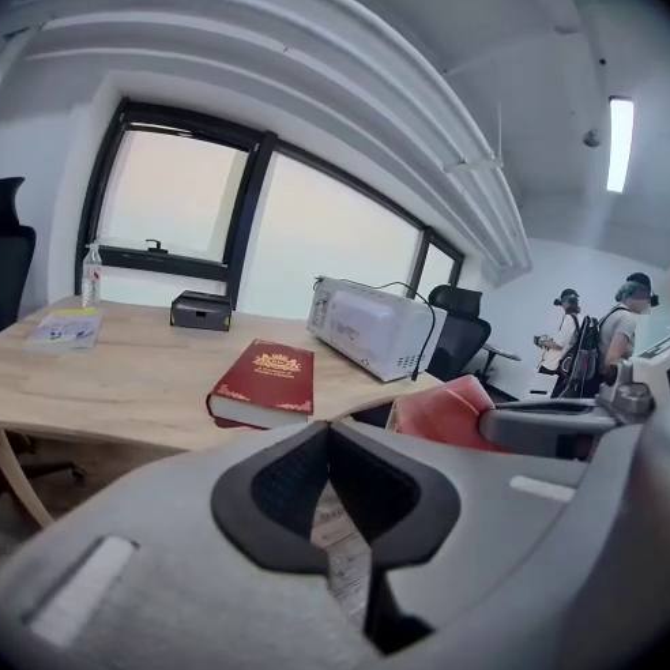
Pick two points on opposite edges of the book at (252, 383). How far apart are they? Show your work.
True span: about 17.8 cm
Opposite edges: (217, 382), (312, 385)
Span in pixels = sqrt((312 - 217)^2 + (385 - 382)^2) = 95 px
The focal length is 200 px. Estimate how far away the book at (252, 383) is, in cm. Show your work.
Distance from the camera = focal length * true span / span in pixels = 200 * 17.8 / 95 = 37.5 cm
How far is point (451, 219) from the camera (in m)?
1.690
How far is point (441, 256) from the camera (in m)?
2.293
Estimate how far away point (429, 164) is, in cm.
122.4
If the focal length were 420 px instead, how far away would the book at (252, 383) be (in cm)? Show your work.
Distance from the camera = focal length * true span / span in pixels = 420 * 17.8 / 95 = 78.7 cm
